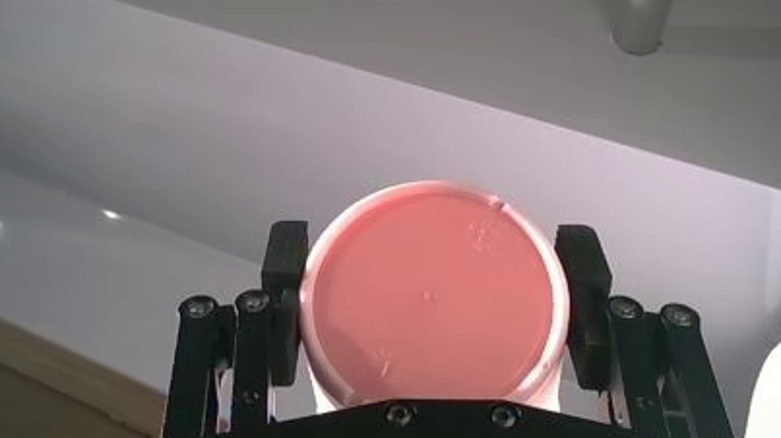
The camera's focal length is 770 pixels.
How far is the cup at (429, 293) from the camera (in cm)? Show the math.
Actual size ≈ 5.2 cm
Endpoints: (301, 293), (568, 293)
Size in the image = 568 − 301 = 267 px
Distance from the camera = focal length × actual size / size in the image = 770 × 5.2 / 267 = 15.0 cm
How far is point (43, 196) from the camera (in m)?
1.318
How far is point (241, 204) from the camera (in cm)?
109.9
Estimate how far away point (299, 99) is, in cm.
84.4
